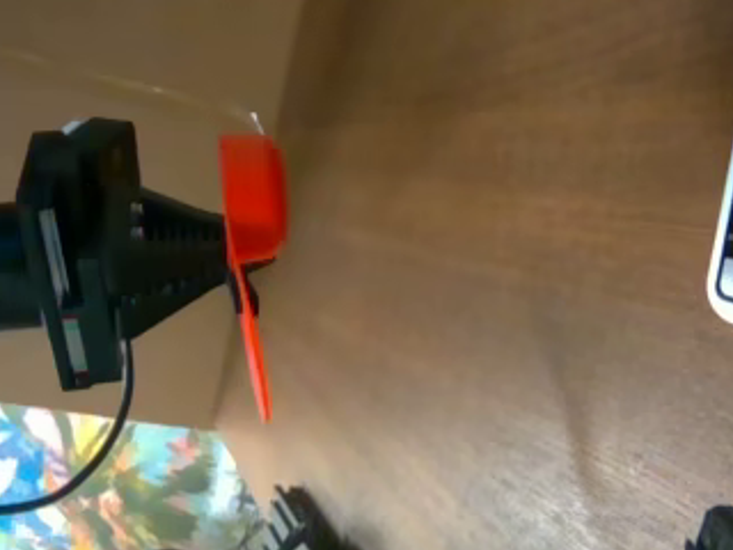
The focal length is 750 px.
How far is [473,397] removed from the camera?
0.410 meters

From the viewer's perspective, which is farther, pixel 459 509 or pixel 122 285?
pixel 459 509

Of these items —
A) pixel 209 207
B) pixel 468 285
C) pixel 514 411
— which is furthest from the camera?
pixel 209 207

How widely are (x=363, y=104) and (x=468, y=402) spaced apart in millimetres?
334

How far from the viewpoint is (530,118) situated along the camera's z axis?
40.9cm

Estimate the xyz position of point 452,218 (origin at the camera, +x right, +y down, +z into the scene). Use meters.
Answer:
(0.053, -0.035, 0.468)

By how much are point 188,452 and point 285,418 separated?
6.134 ft

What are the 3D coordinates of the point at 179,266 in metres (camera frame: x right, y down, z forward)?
(-0.080, -0.003, 0.315)

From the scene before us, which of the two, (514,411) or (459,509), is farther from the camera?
(459,509)

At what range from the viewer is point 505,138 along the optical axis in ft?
1.404

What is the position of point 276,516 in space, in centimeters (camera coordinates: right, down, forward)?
(-7.4, 19.7, 60.7)

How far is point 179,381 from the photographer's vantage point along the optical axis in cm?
94.8

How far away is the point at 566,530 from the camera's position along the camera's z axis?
325mm

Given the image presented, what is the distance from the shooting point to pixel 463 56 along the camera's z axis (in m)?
0.495

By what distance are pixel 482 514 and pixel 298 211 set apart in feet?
1.481

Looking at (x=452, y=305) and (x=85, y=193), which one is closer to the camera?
(x=85, y=193)

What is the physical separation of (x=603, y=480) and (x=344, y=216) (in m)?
0.382

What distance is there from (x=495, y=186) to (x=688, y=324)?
167mm

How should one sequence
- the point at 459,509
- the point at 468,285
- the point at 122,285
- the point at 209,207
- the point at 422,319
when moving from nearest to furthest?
the point at 122,285
the point at 459,509
the point at 468,285
the point at 422,319
the point at 209,207

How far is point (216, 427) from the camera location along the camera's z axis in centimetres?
93.4

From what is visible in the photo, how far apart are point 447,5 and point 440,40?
26mm

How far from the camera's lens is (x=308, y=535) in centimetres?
53.9

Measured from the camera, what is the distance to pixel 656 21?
0.331 m
